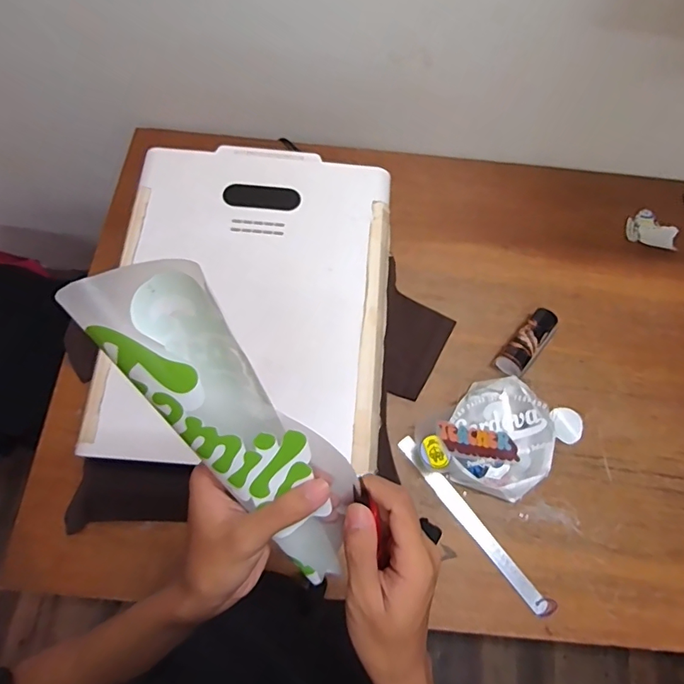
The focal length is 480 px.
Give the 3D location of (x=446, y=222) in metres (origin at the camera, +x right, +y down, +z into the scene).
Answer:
(0.213, -0.243, 0.982)

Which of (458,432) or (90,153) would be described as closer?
(458,432)

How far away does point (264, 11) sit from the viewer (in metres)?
0.869

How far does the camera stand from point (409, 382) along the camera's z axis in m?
0.849

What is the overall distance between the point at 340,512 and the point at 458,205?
2.719 feet

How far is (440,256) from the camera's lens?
955 millimetres

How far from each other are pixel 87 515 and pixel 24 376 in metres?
0.639

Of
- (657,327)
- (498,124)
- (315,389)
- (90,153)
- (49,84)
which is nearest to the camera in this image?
(315,389)

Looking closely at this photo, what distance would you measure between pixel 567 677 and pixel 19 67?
7.639 feet

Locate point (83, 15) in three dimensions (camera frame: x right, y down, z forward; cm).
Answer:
(-70.2, -88.7, 132.9)

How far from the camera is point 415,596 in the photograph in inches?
11.30

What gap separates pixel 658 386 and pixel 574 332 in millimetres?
171

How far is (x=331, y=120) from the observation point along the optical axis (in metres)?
1.045

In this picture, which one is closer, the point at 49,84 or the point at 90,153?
the point at 49,84

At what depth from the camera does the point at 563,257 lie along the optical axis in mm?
959

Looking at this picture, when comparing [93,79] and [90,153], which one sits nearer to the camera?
[93,79]

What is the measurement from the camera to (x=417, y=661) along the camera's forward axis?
0.301m

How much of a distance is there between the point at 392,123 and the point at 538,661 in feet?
4.954

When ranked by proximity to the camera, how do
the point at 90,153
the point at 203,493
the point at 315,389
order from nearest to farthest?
1. the point at 203,493
2. the point at 315,389
3. the point at 90,153

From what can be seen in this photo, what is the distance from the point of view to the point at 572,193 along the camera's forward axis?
3.369 ft

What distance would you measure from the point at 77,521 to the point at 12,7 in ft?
4.176

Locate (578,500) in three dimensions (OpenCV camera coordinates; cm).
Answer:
(39.8, 26.6, 80.0)

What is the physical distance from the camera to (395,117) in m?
1.038
